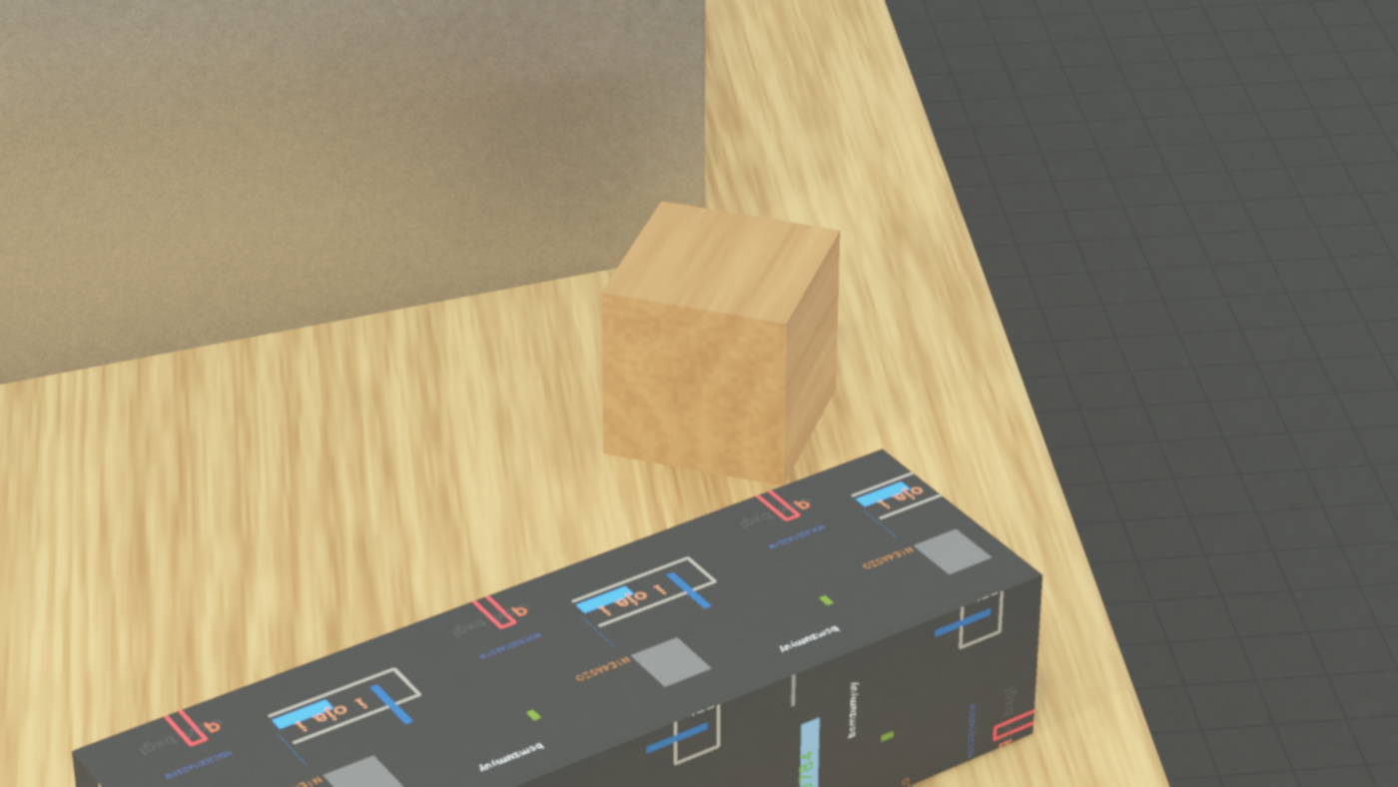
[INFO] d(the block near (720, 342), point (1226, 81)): 1.954 meters.
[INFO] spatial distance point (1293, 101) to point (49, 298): 1.934 meters.
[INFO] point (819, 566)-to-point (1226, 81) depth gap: 1.987 meters.
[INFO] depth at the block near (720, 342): 0.804 meters.
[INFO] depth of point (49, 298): 0.844 meters.
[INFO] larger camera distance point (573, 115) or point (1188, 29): Point (1188, 29).
